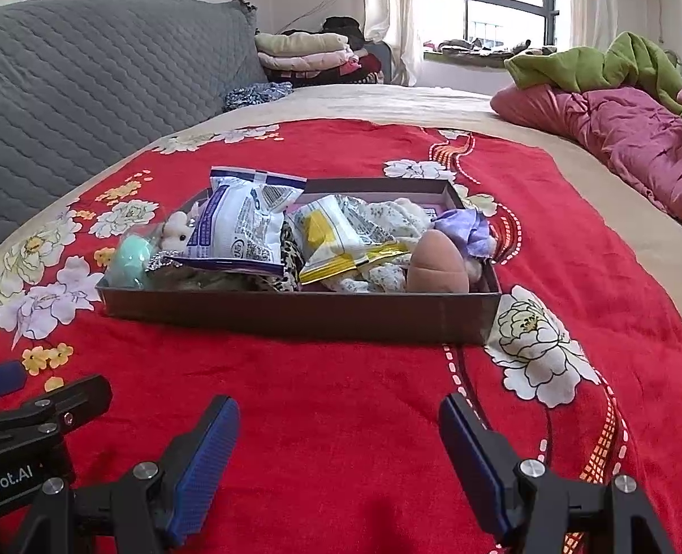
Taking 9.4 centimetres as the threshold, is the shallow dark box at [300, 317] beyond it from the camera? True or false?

true

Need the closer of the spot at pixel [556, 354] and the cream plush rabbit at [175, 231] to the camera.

The spot at pixel [556, 354], I think.

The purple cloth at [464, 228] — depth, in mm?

The depth is 234 millimetres.

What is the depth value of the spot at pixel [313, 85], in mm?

1742 millimetres.

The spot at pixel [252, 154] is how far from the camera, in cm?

Estimated at 58.3 centimetres.

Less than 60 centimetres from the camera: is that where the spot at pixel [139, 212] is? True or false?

true

